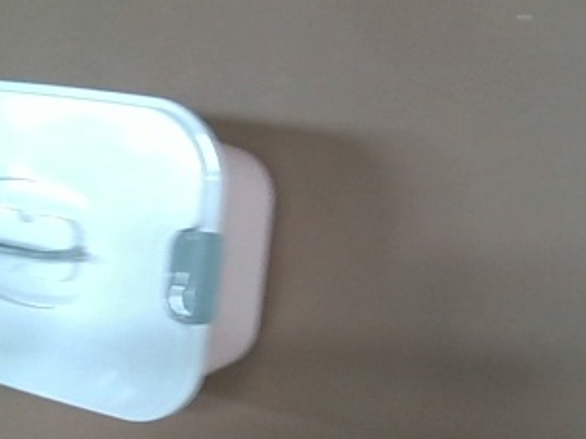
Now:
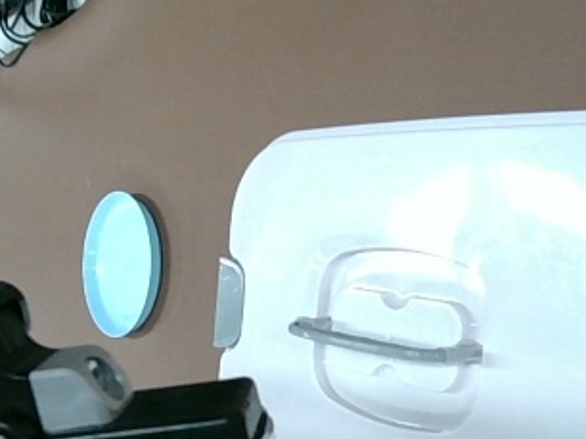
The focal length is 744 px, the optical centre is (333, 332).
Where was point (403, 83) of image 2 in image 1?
[38, 33]
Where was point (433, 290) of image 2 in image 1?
[53, 210]
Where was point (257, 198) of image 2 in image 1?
out of view
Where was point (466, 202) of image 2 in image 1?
[73, 149]
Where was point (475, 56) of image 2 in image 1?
[96, 22]
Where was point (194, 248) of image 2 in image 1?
out of view
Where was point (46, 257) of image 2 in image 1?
out of view
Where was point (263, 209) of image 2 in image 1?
out of view
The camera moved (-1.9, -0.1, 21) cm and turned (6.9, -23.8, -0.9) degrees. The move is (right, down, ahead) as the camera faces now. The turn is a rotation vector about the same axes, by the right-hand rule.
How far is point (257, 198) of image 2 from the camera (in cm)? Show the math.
Match in image 1: out of view, so can't triangulate
Estimated depth ~ 49.7 cm
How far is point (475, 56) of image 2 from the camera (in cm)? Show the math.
Match in image 1: (96, 22)
Lens distortion: small
With the camera's turn undone = (96, 22) rotated by (-6.9, 23.8, 0.9) degrees = (420, 132)
Disparity in y = 132 - 56 = 76 px
Pixels from centre = 132 - 332 = -200 px
Depth = (focal length * move down - pixels from centre * move ahead) / disparity = (744 * (-0.1) - (-200) * 21) / 76 = (-74.4 - (-4200)) / 76 = 4125.6 / 76 = 54.3 cm
